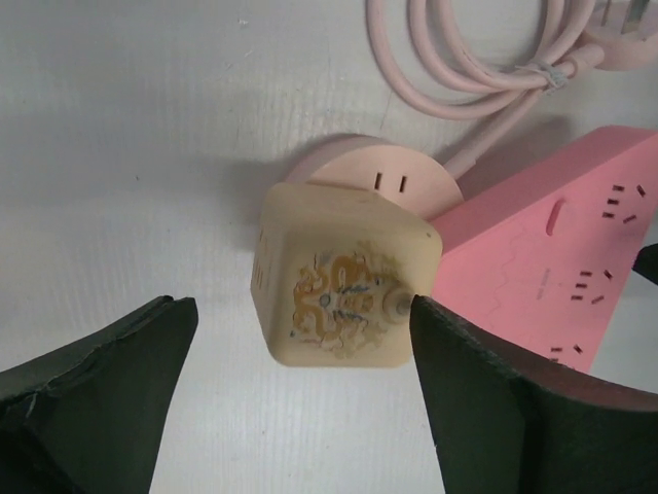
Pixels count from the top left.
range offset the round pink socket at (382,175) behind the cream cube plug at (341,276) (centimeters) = 6.5
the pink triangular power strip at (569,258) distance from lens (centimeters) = 22.5
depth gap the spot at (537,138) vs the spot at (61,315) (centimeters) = 4.5
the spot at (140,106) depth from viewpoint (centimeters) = 20.2
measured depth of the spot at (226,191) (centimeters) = 22.5
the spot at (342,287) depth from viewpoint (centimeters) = 15.5
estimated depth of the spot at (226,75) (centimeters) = 21.0
